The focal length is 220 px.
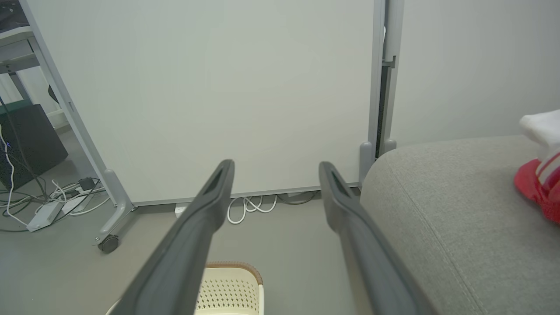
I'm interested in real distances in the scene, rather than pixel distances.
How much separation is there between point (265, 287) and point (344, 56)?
0.67 m

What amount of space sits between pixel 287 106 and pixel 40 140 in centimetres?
195.2

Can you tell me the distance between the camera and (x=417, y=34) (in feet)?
1.82

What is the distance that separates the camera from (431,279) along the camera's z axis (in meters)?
0.23

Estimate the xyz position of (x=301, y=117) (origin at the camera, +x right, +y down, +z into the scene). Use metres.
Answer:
(0.073, -0.123, 0.675)

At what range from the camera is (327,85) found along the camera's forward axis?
0.63 meters

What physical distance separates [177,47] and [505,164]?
2.493 feet

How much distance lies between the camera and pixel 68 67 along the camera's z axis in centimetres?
62.1

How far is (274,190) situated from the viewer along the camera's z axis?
812 mm

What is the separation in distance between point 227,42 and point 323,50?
264mm

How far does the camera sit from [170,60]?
606 millimetres

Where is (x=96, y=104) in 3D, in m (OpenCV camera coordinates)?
(-0.591, -0.168, 0.674)

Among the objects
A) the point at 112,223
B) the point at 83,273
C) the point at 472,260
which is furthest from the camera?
the point at 112,223

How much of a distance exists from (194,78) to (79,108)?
41.7 centimetres

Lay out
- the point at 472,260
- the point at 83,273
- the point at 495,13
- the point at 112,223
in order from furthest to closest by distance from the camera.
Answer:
the point at 112,223, the point at 83,273, the point at 495,13, the point at 472,260

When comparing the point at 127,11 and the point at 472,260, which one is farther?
the point at 127,11

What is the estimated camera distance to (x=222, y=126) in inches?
27.44

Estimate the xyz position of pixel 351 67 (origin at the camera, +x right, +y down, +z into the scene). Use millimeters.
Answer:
(207, -254, 601)

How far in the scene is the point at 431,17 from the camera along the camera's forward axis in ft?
1.75

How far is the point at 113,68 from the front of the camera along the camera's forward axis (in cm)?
62.1

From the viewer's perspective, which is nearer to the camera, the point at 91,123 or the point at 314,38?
the point at 314,38

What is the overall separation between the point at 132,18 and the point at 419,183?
2.559 feet

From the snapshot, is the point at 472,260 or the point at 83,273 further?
the point at 83,273
